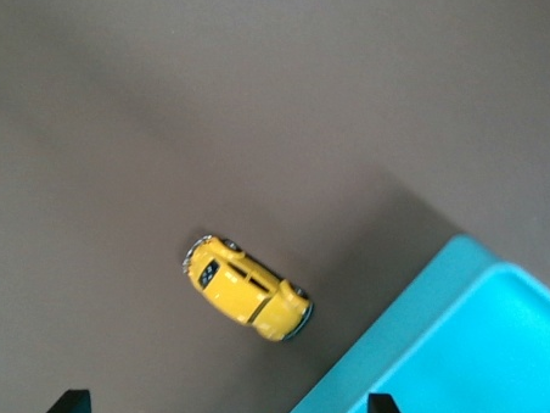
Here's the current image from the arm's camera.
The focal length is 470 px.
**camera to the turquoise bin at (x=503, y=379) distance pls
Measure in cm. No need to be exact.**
Around 40 cm

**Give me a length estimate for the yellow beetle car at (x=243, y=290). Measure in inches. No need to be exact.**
Around 5 in

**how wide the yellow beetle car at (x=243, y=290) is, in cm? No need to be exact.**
Around 5 cm

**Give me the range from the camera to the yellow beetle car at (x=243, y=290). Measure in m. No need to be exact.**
Around 0.38 m

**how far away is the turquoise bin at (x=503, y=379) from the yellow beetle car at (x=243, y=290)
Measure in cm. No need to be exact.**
Around 24 cm

